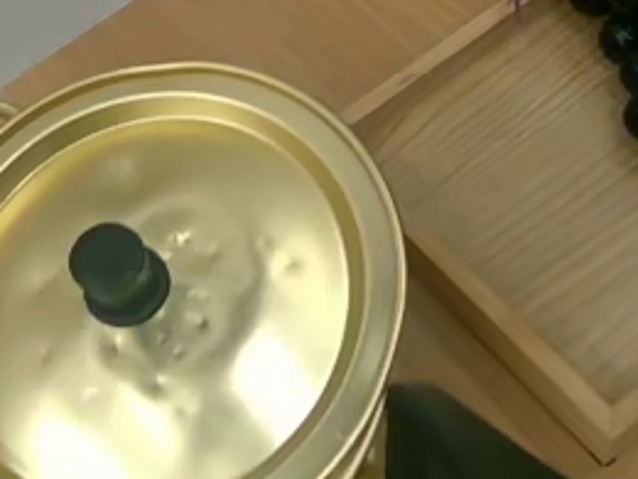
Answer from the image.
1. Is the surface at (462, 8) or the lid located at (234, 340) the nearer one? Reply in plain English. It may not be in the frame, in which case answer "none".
The nearer one is the lid located at (234, 340).
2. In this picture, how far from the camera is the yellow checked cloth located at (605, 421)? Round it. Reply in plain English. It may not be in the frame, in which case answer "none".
none
